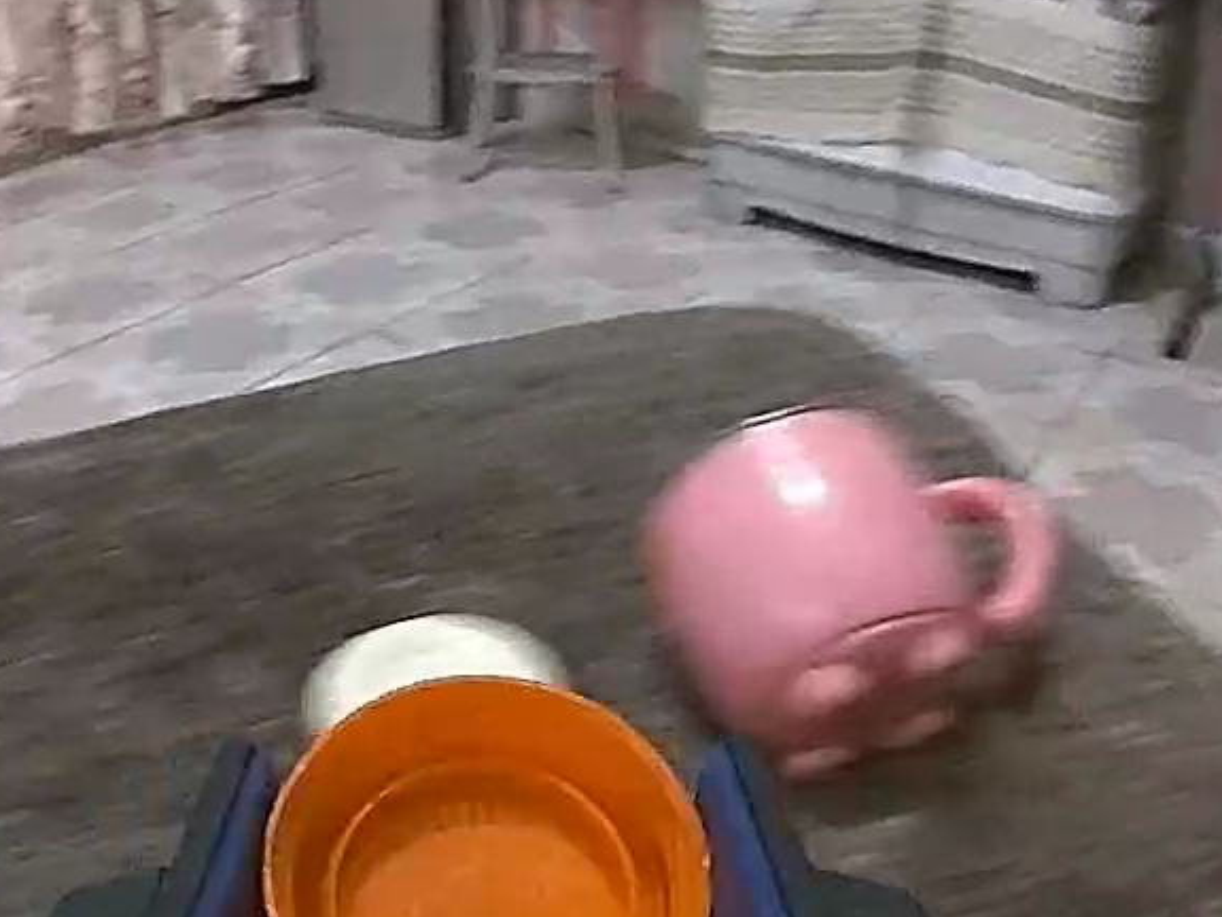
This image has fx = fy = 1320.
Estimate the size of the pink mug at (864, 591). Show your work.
Actual size ≈ 9.1 cm
Edges: (766, 417), (943, 731)
Size in pixels = sqrt((943 - 766)^2 + (731 - 417)^2) = 360 px
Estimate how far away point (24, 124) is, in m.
2.611
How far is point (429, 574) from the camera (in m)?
0.387
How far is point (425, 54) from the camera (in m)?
2.739
